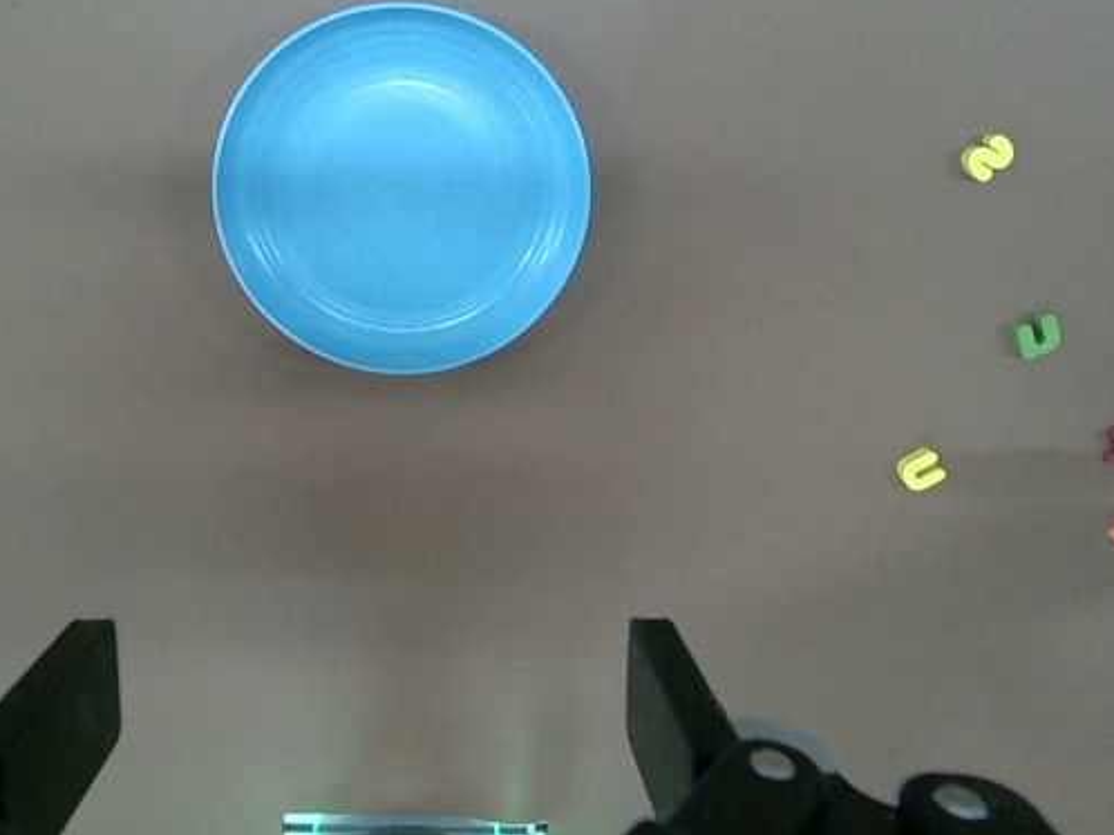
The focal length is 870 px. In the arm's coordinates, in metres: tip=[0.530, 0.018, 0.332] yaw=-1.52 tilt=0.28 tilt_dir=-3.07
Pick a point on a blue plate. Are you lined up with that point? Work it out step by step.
Blue plate: pixel (406, 182)
Spot straight below the gripper: (405, 205)
Offset right in the image ≈ 0.001 m
Offset up in the image ≈ 0.012 m
Image right, in the arm's axes = (cos(yaw), sin(yaw)) = (cos(-1.52), sin(-1.52)) = (0.051, -0.999)
Image up, in the arm's axes = (-sin(yaw), cos(yaw)) = (0.999, 0.051)
Move = offset right × image right + offset up × image up = 0.001 × (0.051, -0.999) + 0.012 × (0.999, 0.051) = (0.012, 0.000) m
Target = tip + move = (0.530, 0.018) + (0.012, 0.000) = (0.542, 0.018) m
Distance to move = √(0.012² + 0.000²) = 0.012 m
Lined up (within 0.02 m)? 0.012 < 0.02, so yes
